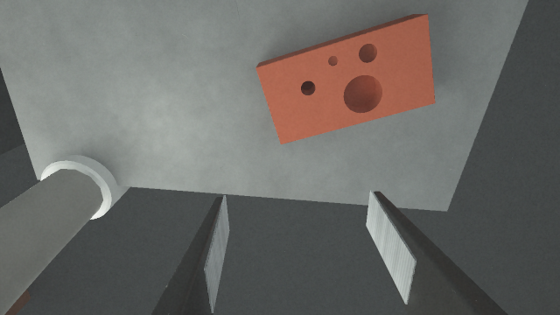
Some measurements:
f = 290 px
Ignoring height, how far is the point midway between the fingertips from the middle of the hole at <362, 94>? Roughly 7.0 centimetres.
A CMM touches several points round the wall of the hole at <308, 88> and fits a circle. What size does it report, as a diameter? Roughly 1.5 centimetres.
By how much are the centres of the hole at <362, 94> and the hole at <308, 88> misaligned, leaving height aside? Roughly 5.6 centimetres.
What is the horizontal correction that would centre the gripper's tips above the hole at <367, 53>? Roughly 8.2 centimetres.
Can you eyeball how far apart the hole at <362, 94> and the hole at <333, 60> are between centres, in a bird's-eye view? Roughly 4.6 centimetres.
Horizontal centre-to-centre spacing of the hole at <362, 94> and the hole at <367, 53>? Roughly 4.0 centimetres.
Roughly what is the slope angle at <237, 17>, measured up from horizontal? Roughly 0 deg.
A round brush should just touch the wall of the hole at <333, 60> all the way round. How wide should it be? Roughly 0.9 centimetres.
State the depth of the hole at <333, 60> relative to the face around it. Roughly 0.4 centimetres.
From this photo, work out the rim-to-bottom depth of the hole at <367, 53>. Roughly 1.2 centimetres.
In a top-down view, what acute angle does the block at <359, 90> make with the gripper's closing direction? Roughly 16 deg.
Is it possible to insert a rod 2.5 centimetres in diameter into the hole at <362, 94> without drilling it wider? Yep.
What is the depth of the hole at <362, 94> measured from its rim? Roughly 2.6 centimetres.
